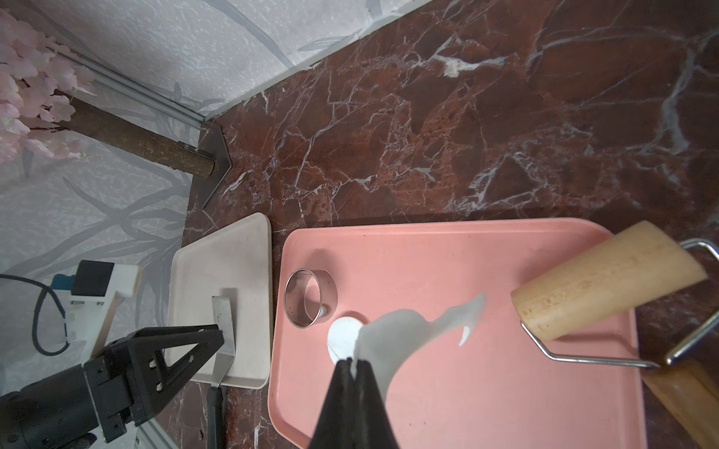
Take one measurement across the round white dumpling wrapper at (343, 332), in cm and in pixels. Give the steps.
Real size: about 6.3 cm
Endpoints: (333, 363), (350, 316)
Size in the image = sqrt((350 - 333)^2 + (363 - 316)^2) = 50 px
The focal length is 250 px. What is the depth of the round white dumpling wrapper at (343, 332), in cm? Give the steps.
Depth = focal length * real size / size in the image = 250 * 6.3 / 50 = 31.5 cm
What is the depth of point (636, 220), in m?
0.195
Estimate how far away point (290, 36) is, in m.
0.454
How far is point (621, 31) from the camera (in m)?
0.216
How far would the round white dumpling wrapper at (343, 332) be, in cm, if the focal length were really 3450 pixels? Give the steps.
Depth = focal length * real size / size in the image = 3450 * 6.3 / 50 = 434.7 cm
